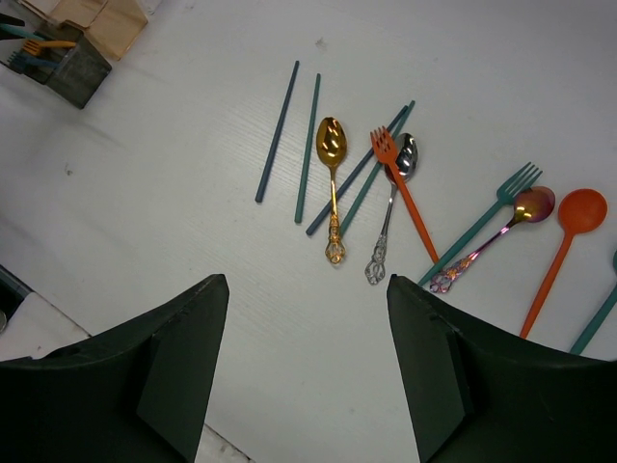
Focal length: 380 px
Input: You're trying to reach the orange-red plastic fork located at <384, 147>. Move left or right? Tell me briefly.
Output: Right!
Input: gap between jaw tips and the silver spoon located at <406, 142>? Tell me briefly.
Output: 0.296 meters, roughly.
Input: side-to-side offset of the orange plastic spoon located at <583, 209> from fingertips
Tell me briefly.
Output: That's 0.272 meters to the right.
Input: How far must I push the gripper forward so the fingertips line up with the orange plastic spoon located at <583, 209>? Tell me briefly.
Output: About 0.176 meters along the axis.
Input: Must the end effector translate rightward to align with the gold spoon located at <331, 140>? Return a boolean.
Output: true
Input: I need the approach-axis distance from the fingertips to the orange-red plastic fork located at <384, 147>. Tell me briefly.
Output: 0.258 meters more.
